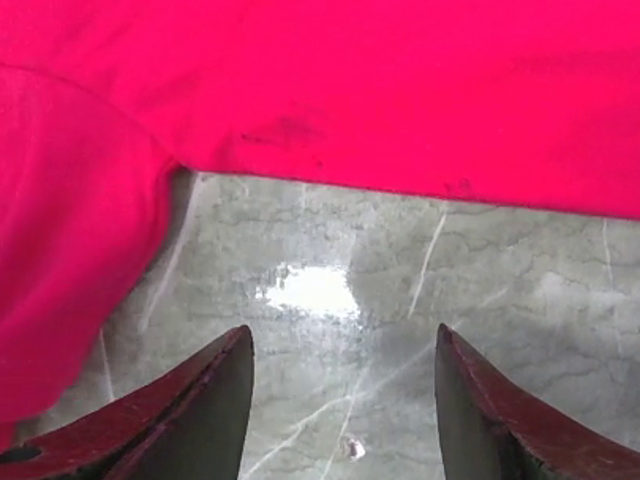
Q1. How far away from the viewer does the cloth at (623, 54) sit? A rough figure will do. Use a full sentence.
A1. The distance between the camera and the cloth at (623, 54) comes out to 15 cm.

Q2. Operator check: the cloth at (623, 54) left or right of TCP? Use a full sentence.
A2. To reach the cloth at (623, 54), the hand has to go right.

